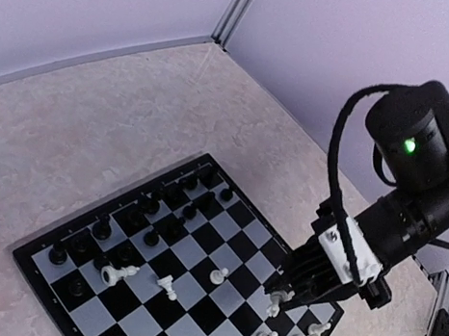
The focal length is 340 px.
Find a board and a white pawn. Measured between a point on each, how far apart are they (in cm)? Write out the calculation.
Board: at (202, 333), depth ≈ 31.5 cm
White pawn: at (113, 275), depth ≈ 29.5 cm
Offset in the image plane ≈ 10.3 cm
Depth offset = 31.5 - 29.5 = 2.0 cm
Total distance = sqrt(offset in the image plane^2 + depth offset^2) = sqrt(10.3^2 + 2.0^2) = 10.5 cm
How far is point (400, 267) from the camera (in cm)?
53.1
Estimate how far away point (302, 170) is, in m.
0.556
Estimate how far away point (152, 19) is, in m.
0.571
